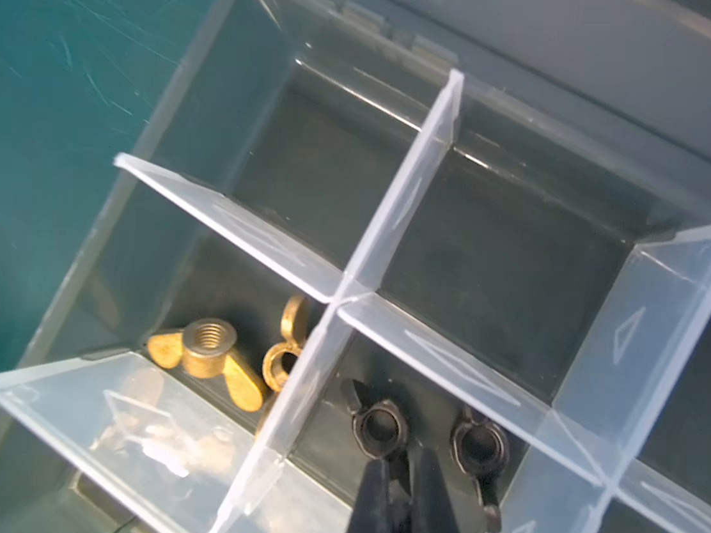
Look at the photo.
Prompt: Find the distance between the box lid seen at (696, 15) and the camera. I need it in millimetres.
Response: It's 140 millimetres away.

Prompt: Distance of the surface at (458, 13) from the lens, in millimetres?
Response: Roughly 155 millimetres.

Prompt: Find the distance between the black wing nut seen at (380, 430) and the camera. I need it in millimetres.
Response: Somewhere near 149 millimetres.

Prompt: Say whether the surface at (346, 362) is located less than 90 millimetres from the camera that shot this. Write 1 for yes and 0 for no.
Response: 0

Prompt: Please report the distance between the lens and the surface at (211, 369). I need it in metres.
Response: Approximately 0.154 metres.

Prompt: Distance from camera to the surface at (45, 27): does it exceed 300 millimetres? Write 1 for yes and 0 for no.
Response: 0

